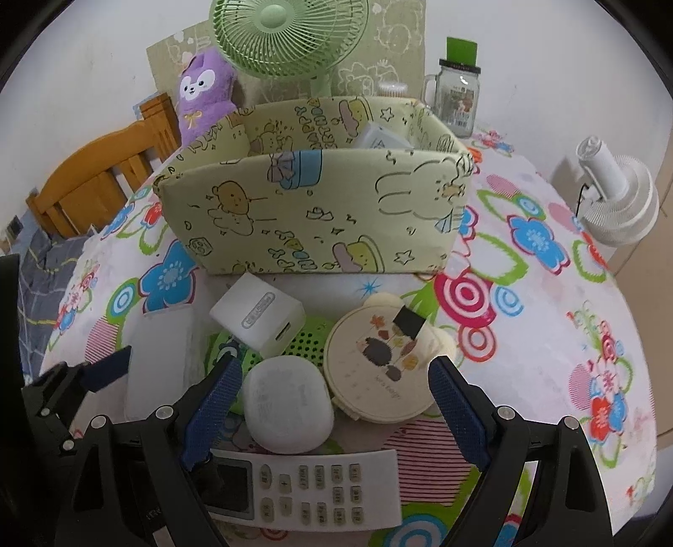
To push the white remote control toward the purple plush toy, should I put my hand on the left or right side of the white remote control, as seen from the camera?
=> right
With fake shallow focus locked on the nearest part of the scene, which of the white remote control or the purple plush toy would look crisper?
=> the white remote control
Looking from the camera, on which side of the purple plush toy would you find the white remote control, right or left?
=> right
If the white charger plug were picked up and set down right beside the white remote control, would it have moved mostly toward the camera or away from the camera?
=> toward the camera
